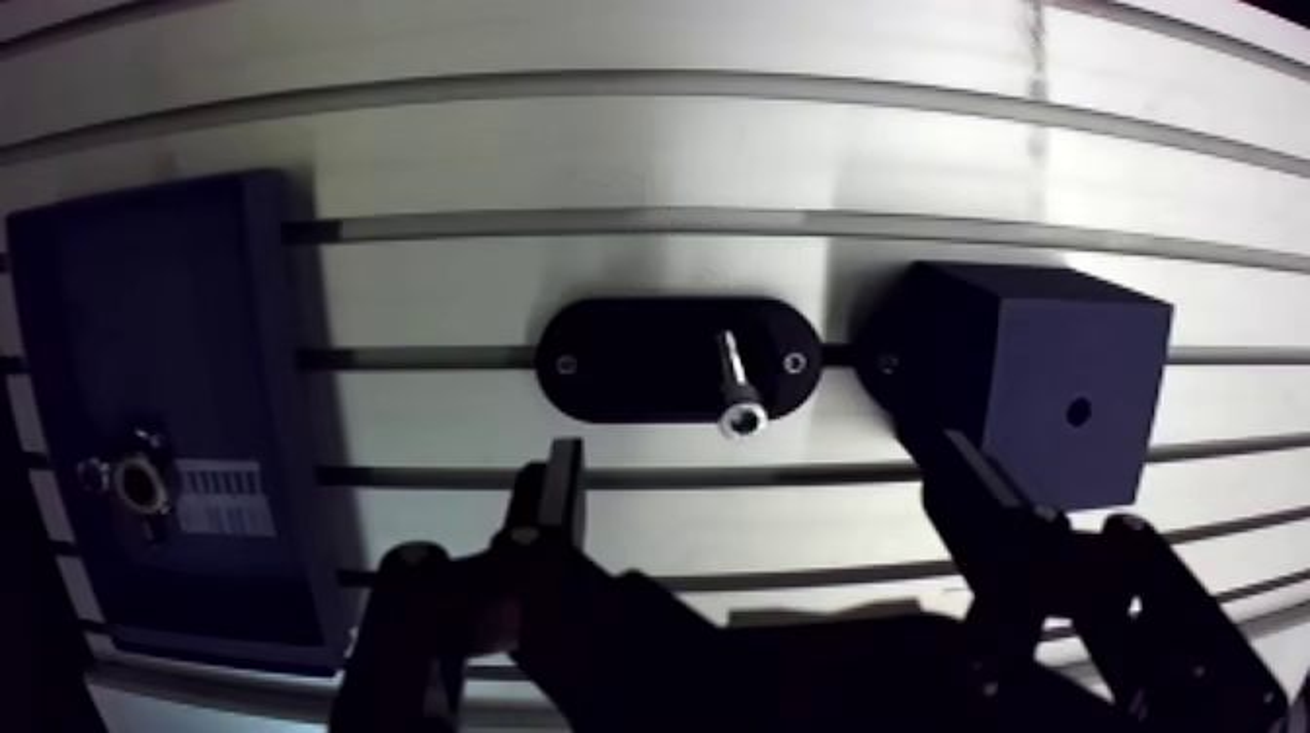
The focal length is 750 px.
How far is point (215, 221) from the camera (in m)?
0.253
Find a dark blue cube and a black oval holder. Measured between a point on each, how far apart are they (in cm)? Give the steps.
Dark blue cube: at (1053, 381), depth: about 20.8 cm
Black oval holder: at (675, 361), depth: about 26.3 cm
Gap across the image: about 11.7 cm
Depth gap = 26.3 - 20.8 = 5.5 cm
Total distance = sqrt(gap across the image^2 + depth gap^2) = sqrt(11.7^2 + 5.5^2) = 12.9 cm
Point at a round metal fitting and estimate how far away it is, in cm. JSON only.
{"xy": [135, 482], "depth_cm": 27.5}
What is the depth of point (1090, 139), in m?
0.252
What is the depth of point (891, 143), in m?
0.254
